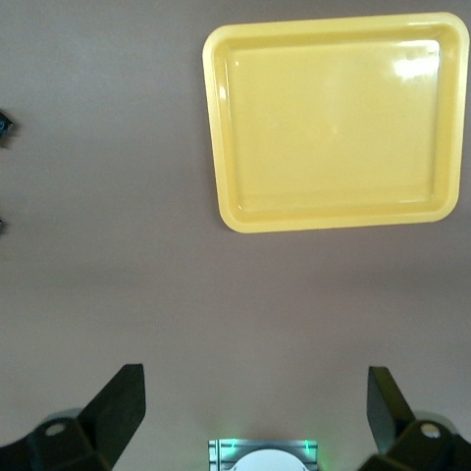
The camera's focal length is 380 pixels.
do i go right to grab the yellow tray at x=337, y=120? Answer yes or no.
Yes

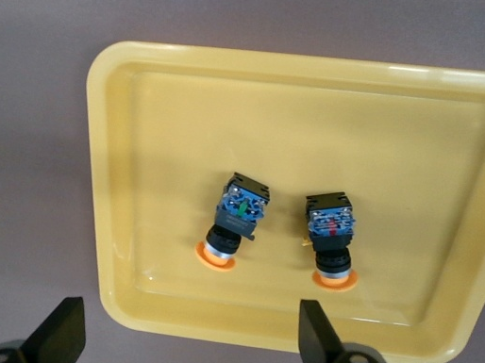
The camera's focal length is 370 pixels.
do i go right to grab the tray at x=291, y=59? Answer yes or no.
Yes

